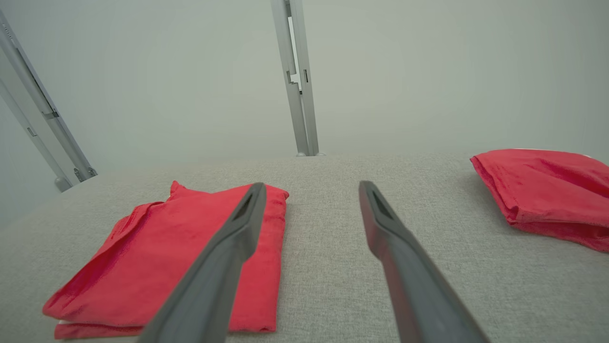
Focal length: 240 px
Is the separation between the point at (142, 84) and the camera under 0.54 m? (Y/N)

N

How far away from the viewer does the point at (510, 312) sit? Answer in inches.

7.0 in

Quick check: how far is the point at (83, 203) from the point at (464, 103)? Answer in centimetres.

92.3 cm

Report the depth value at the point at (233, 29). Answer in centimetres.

66.6 cm

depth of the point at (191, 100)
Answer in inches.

31.6 in

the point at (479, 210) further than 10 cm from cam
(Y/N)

Y

